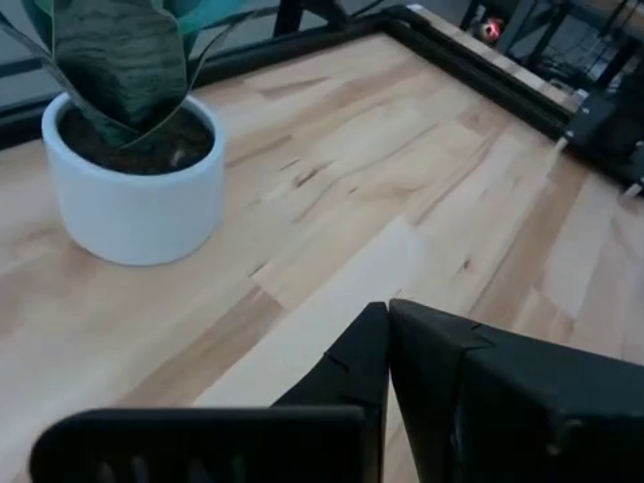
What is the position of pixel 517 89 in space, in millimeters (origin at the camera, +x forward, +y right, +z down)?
(625, 288, -225)

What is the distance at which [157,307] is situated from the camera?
268 millimetres

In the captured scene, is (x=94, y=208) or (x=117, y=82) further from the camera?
(x=94, y=208)

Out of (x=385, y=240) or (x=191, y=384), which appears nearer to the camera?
(x=191, y=384)

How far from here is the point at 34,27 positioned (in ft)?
0.60

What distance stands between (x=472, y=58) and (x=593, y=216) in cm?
31.1

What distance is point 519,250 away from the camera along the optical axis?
0.40m

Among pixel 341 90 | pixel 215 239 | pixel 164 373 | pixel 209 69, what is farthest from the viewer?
pixel 341 90

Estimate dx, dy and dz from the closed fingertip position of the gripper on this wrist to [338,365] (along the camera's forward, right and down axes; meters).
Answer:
(-0.040, -0.014, 0.000)

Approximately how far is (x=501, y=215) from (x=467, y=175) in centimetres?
6.0

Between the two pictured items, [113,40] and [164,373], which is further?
[164,373]

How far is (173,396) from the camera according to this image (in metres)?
0.24

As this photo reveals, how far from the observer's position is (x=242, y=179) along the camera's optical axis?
1.185 feet

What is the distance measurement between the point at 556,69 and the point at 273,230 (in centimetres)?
289.3

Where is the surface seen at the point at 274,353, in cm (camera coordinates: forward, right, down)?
(26.8, -2.9, 6.9)

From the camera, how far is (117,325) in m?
0.25

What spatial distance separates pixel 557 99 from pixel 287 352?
0.64m

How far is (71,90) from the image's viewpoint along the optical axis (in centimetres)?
20.4

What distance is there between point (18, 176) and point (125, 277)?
0.11 meters

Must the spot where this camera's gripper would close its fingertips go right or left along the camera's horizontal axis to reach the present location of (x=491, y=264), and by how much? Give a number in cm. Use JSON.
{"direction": "right", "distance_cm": 13.4}

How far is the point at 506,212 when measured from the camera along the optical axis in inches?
17.22

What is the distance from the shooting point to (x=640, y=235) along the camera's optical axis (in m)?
0.48

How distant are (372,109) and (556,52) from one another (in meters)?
2.85

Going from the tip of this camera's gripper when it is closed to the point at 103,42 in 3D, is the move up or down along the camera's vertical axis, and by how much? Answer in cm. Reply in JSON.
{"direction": "up", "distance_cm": 10.3}

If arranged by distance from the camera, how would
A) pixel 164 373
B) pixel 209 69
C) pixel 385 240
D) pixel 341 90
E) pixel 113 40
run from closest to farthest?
1. pixel 113 40
2. pixel 164 373
3. pixel 385 240
4. pixel 209 69
5. pixel 341 90

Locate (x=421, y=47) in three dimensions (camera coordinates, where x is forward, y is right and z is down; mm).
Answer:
(632, 148, -285)

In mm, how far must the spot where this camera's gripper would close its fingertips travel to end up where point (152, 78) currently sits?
169
